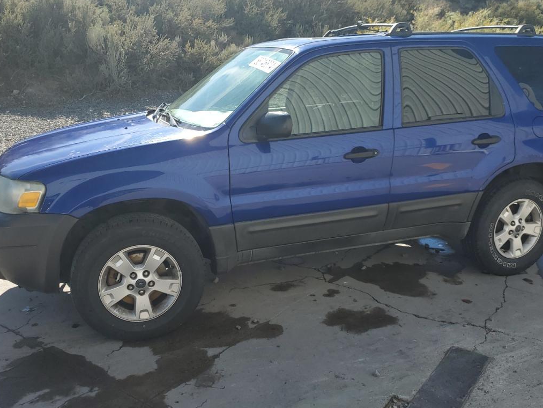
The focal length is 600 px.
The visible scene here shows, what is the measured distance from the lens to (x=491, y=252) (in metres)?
4.86

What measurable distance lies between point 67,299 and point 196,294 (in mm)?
1229

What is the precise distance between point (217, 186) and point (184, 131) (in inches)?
19.0

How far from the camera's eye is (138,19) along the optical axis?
14.4 m

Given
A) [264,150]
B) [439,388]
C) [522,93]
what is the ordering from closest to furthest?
[439,388] → [264,150] → [522,93]

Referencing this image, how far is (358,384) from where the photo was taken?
3466 mm

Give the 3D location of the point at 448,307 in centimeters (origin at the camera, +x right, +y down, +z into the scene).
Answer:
(133, 77, 446)

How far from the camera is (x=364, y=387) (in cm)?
344

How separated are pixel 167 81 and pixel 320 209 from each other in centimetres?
1012

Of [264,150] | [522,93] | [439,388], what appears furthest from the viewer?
[522,93]

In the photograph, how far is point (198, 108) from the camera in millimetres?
4559

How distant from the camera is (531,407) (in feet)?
10.6

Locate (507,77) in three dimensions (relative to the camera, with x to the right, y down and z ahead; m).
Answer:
(1.89, -1.01, 4.75)

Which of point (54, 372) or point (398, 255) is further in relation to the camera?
point (398, 255)

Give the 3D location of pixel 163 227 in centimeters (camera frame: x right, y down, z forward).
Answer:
(-70, 15, 390)

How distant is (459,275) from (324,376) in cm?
203

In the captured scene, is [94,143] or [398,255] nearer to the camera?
[94,143]

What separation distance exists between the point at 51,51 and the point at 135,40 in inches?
71.6

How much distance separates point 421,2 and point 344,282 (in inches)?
891

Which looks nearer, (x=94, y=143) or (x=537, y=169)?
(x=94, y=143)

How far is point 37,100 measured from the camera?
11764mm

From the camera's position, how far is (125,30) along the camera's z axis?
1376 cm

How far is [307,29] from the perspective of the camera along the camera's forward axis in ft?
58.3
